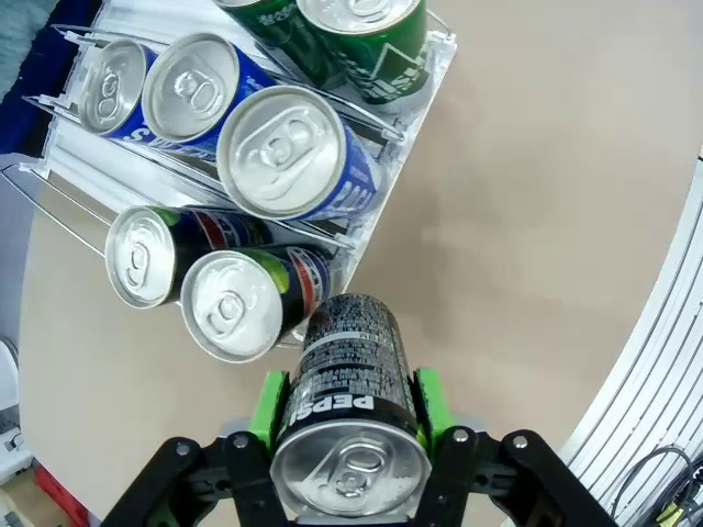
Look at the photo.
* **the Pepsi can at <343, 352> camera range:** 13.7 cm
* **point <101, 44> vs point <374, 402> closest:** point <374, 402>
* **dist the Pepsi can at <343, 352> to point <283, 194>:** 6.3 cm
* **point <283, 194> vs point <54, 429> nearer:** point <283, 194>
